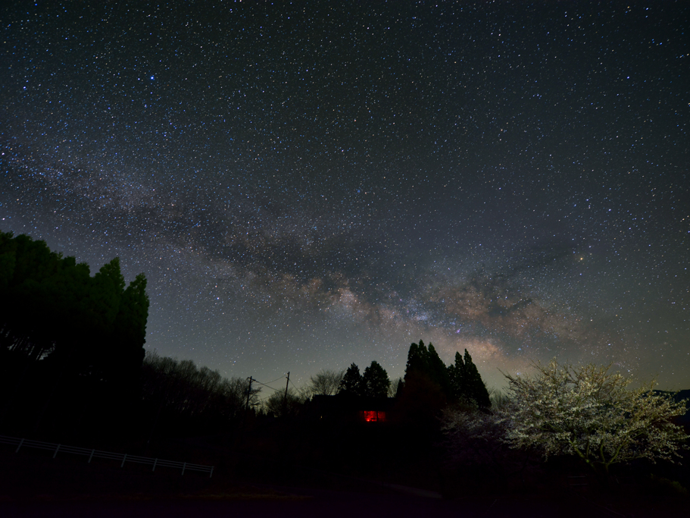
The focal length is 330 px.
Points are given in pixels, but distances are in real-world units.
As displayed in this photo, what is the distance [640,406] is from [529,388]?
545 cm

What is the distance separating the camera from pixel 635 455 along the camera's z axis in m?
18.2

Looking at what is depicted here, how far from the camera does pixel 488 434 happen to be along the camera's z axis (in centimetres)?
2792

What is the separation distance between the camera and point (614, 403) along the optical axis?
18.8m

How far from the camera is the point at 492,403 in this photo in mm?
57893

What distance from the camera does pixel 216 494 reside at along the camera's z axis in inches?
690

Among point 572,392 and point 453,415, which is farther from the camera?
point 453,415

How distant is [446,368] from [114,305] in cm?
5205

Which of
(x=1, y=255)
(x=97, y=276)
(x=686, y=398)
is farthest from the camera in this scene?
(x=97, y=276)

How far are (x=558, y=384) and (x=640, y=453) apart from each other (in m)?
5.16

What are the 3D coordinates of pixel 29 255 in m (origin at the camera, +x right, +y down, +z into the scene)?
(-27.32, -0.32, 28.71)

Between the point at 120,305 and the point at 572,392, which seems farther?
the point at 120,305

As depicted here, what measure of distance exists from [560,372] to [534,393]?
211 centimetres

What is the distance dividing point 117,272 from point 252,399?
1826 inches

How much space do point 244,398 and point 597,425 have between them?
6791cm

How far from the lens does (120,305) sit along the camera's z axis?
32.5 meters

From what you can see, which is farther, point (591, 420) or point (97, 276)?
point (97, 276)

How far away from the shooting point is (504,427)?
2491 cm

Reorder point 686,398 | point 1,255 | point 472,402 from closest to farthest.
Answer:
point 686,398 → point 1,255 → point 472,402

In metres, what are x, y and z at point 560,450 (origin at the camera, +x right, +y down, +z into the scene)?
(12.89, 11.48, 19.60)

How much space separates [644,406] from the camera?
17.6 m

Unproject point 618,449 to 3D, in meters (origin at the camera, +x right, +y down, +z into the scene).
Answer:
(14.08, 9.79, 16.83)

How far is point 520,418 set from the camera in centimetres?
2108
